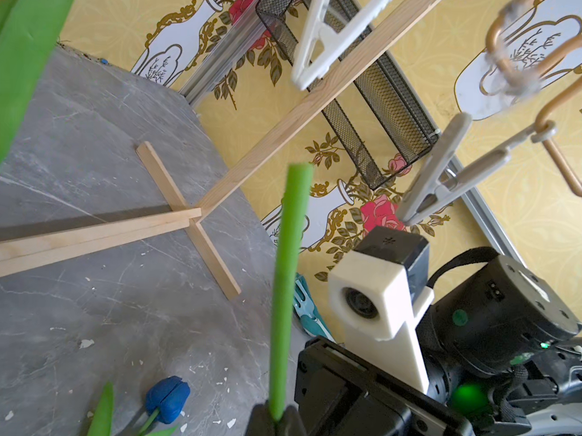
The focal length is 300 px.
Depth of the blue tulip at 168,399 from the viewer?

28.4 centimeters

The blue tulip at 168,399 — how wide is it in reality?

3.7 centimeters

